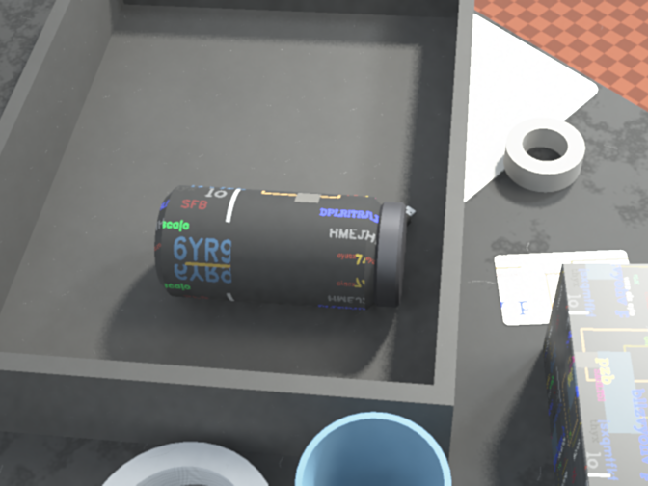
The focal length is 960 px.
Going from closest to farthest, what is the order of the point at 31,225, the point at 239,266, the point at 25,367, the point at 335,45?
the point at 25,367, the point at 239,266, the point at 31,225, the point at 335,45

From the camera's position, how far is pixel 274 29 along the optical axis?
2.541ft

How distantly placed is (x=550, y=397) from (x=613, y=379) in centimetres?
8.6

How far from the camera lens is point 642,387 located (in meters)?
0.46

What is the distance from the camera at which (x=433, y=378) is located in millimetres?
569

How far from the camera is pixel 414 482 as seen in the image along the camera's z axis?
47.3 centimetres

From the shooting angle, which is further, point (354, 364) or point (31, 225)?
point (31, 225)

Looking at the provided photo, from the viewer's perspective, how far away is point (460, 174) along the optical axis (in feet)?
1.88

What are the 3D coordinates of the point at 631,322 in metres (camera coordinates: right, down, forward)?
(0.158, 0.041, 0.486)

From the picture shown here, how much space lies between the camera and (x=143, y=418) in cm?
53.3

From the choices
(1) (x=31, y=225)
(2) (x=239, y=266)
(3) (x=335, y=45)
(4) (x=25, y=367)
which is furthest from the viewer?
(3) (x=335, y=45)

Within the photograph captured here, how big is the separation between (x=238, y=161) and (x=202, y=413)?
22.6 cm

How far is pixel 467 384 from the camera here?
0.57m

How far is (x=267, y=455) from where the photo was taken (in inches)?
21.66

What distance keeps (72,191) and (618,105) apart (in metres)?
0.40

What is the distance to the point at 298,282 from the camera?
56.2 centimetres

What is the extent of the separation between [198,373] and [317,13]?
0.39 m

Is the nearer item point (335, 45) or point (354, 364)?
point (354, 364)

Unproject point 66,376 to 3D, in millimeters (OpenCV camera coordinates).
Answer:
(-135, 70, 504)

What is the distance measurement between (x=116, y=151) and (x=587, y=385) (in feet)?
1.28

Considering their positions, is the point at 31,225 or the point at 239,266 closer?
the point at 239,266

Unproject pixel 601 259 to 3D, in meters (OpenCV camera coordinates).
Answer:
(0.181, 0.011, 0.619)
